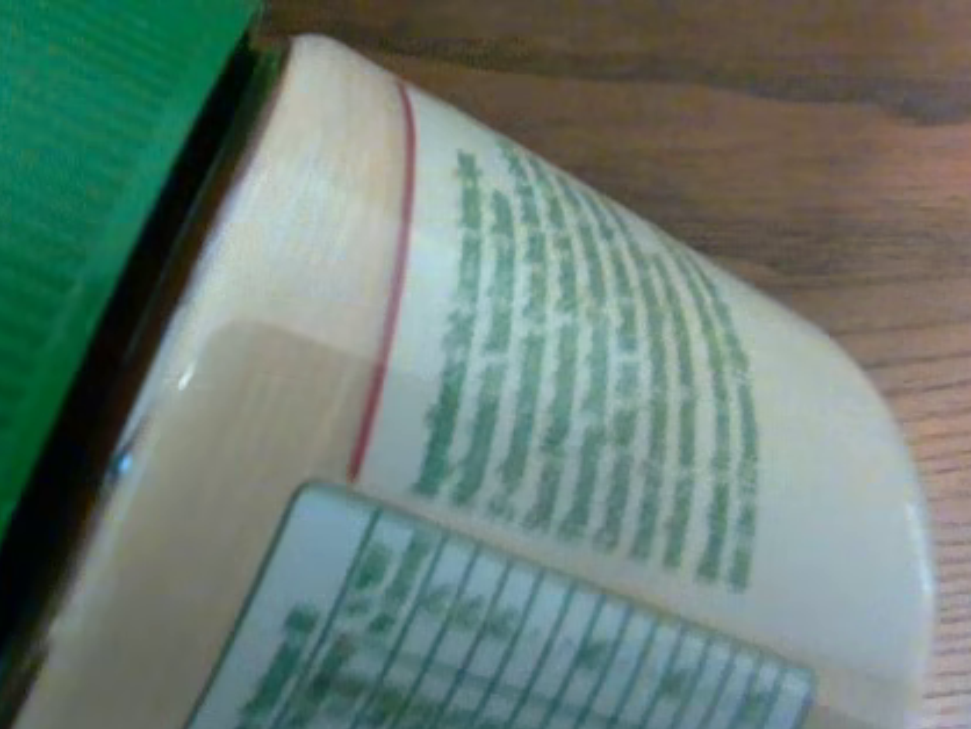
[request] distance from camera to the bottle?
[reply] About 4.9 centimeters.
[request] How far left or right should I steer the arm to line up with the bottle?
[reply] 0.7 centimeters to the left.
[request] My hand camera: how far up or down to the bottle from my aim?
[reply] 4.6 centimeters up.
